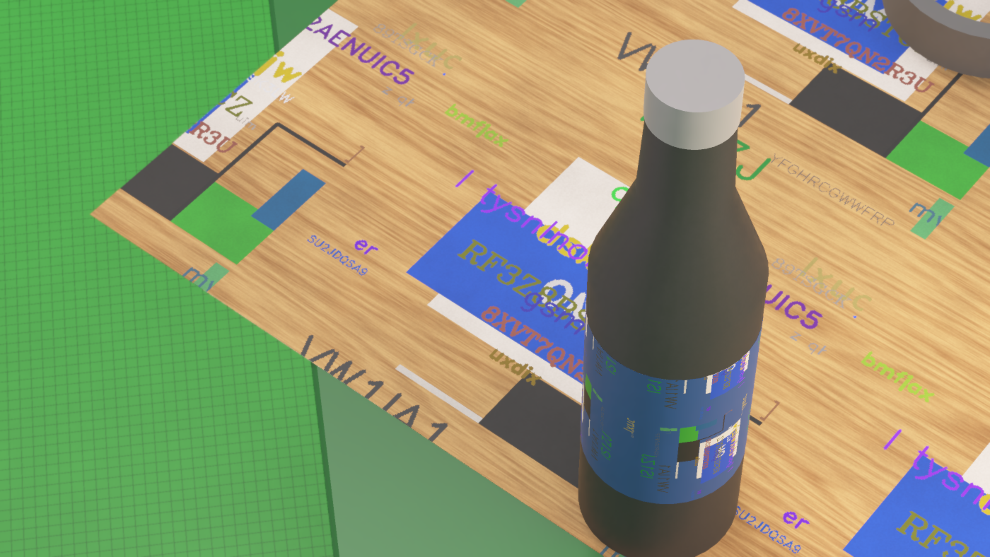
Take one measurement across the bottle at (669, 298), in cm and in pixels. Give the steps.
Physical size: about 5.9 cm
Edge pixels: (586, 294), (765, 303)
Apparent size = sqrt((765 - 586)^2 + (303 - 294)^2) = 179 px
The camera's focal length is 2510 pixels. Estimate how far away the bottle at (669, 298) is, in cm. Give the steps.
Depth = focal length * physical size / apparent size = 2510 * 5.9 / 179 = 82.7 cm
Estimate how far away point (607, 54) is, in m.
1.082
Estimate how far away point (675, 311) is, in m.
0.810
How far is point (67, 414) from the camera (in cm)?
169.9
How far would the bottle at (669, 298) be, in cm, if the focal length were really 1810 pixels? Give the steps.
Depth = focal length * physical size / apparent size = 1810 * 5.9 / 179 = 59.7 cm
